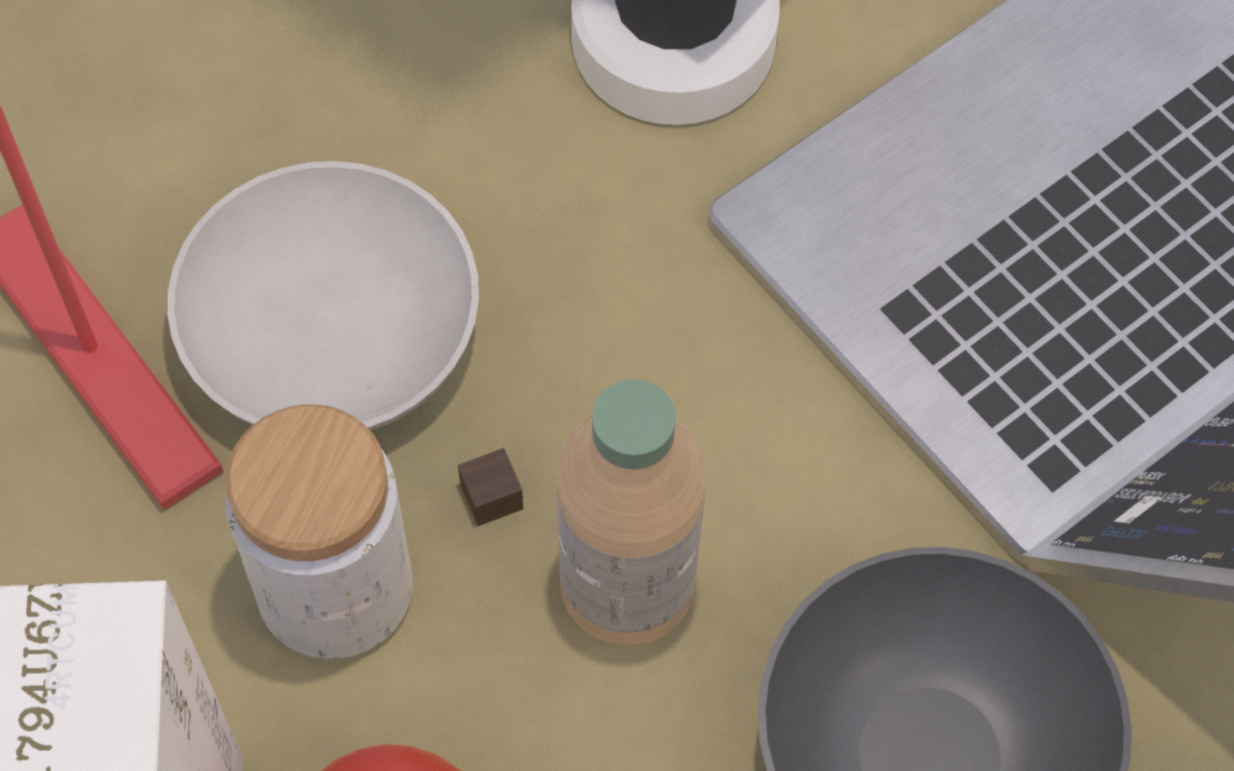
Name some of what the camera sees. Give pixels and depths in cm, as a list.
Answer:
- jar [319,530]: 88.3 cm
- bottle [630,516]: 88.2 cm

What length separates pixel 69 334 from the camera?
103.8cm

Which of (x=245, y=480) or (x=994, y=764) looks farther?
(x=994, y=764)

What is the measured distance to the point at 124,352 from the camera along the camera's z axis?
3.395ft

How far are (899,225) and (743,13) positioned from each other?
121 millimetres

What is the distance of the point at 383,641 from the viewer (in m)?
0.991

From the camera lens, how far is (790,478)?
1025 mm

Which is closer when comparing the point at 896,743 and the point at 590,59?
the point at 896,743

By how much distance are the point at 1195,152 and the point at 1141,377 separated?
11.8 cm

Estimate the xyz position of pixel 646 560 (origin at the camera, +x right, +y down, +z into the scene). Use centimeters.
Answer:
(1.1, 6.6, 90.8)

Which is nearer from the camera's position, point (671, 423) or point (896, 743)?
point (671, 423)

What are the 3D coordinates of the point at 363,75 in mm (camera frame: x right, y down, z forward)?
(-117, -144, 1113)

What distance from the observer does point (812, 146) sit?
108.4 centimetres

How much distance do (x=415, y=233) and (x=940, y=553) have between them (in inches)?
10.78

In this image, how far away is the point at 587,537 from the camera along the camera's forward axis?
0.900 meters

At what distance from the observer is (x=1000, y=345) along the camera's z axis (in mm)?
1039

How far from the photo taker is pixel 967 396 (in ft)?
3.378

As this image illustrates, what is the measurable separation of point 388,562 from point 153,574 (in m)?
0.129
